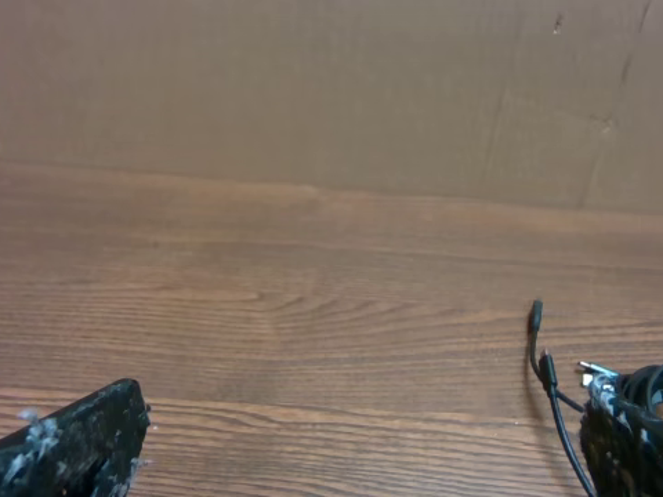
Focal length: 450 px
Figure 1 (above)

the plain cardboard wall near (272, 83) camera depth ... 57 centimeters
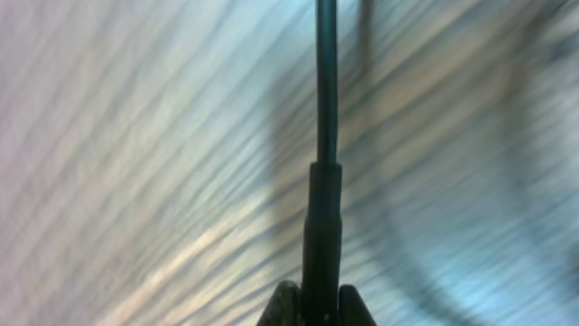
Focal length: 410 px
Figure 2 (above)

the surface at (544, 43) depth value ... 12 centimeters
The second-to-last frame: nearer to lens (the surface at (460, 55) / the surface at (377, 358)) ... the surface at (377, 358)
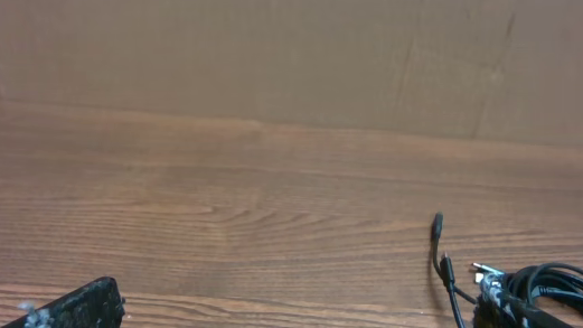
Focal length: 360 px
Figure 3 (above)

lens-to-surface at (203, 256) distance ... 34 centimeters
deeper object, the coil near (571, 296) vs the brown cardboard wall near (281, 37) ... the brown cardboard wall
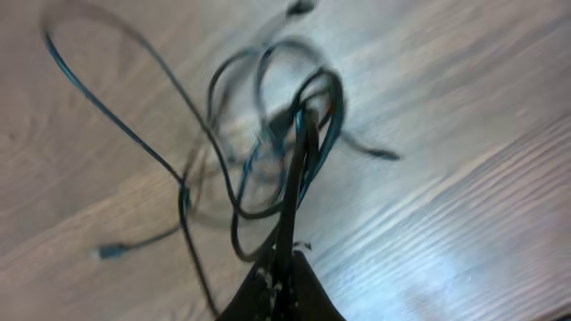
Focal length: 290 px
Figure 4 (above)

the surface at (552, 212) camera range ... 31 centimeters
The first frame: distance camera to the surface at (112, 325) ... 37 centimeters
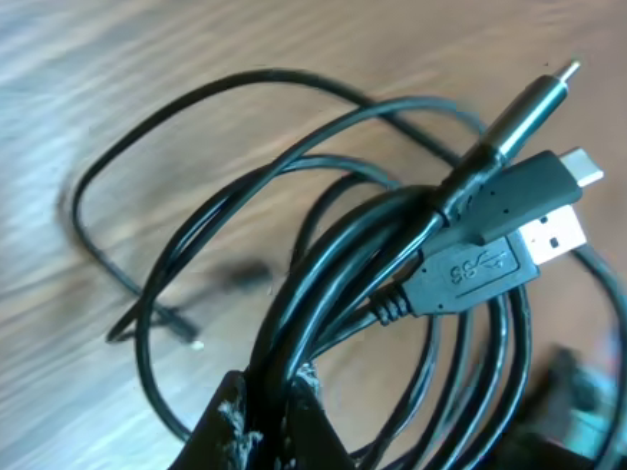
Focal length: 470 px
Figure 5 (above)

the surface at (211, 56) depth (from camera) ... 29 centimeters
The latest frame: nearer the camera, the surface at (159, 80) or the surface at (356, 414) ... the surface at (159, 80)
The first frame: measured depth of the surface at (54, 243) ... 47 centimeters
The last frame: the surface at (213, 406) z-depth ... 8 centimeters
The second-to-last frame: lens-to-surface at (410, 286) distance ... 33 centimeters
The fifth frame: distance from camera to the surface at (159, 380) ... 28 centimeters
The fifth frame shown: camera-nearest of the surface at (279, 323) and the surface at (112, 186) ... the surface at (279, 323)
